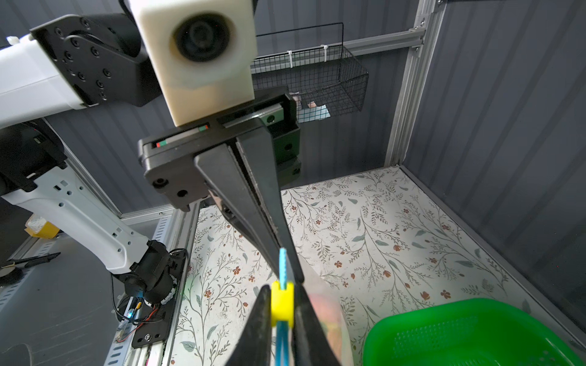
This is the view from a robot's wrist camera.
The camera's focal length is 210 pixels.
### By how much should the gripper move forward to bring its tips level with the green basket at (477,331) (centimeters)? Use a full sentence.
In the pointing direction, the distance still to close between the jaws and the green basket is 13.0 cm.

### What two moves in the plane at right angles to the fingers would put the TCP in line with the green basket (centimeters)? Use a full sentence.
For a straight-on approach to the green basket, shift the end effector 30.4 cm right and 25.6 cm down.

